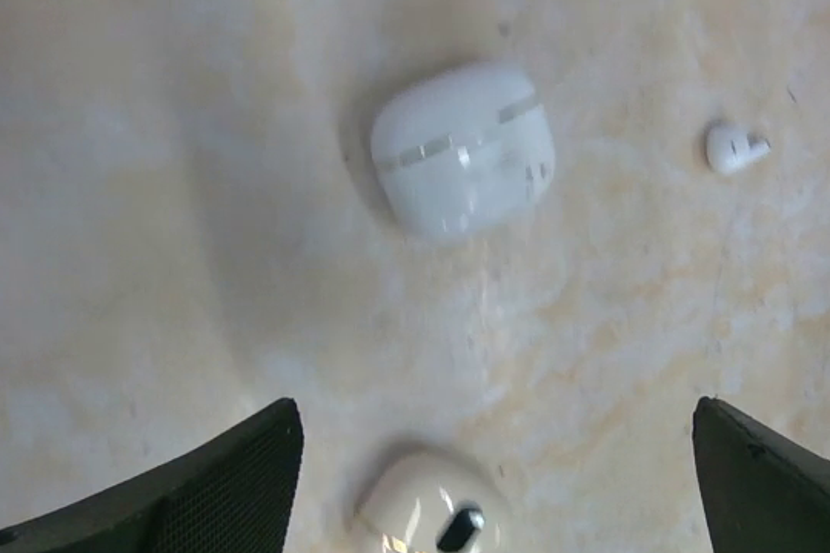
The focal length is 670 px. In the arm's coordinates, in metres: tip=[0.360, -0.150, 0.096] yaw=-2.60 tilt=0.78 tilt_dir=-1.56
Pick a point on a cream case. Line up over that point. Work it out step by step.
Cream case: pixel (429, 518)
Going straight down, the gripper lands at: (394, 344)
Error right in the picture ≈ 0.003 m
Error up in the picture ≈ -0.053 m
Picture right, in the arm's axes = (cos(yaw), sin(yaw)) = (cos(-2.60), sin(-2.60)) = (-0.857, -0.516)
Picture up, in the arm's axes = (-sin(yaw), cos(yaw)) = (0.516, -0.857)
Move = error right * picture right + error up * picture up = 0.003 * (-0.857, -0.516) + (-0.053) * (0.516, -0.857) = (-0.030, 0.044) m
Goal = tip + move = (0.360, -0.150) + (-0.030, 0.044) = (0.330, -0.106) m
Length of the move = sqrt((-0.030)^2 + 0.044^2) = 0.053 m
Lined up to begin with (within 0.02 m)? 0.053 >= 0.02, so no
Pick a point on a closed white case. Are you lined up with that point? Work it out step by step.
Closed white case: pixel (463, 146)
Going straight down, the gripper lands at: (394, 344)
Error right in the picture ≈ 0.013 m
Error up in the picture ≈ 0.060 m
Picture right, in the arm's axes = (cos(yaw), sin(yaw)) = (cos(-2.60), sin(-2.60)) = (-0.857, -0.516)
Picture up, in the arm's axes = (-sin(yaw), cos(yaw)) = (0.516, -0.857)
Move = error right * picture right + error up * picture up = 0.013 * (-0.857, -0.516) + 0.060 * (0.516, -0.857) = (0.020, -0.058) m
Goal = tip + move = (0.360, -0.150) + (0.020, -0.058) = (0.380, -0.208) m
Length of the move = sqrt(0.020^2 + (-0.058)^2) = 0.061 m
Lined up (within 0.02 m)? 0.061 >= 0.02, so no
